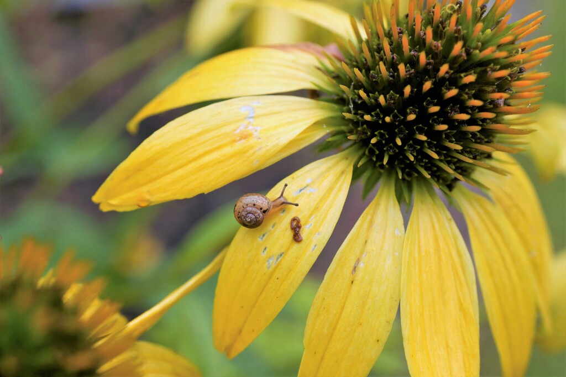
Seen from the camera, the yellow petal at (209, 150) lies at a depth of 12 cm.
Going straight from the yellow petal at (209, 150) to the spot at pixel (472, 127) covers 4 cm.
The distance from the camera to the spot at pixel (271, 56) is 13 cm.
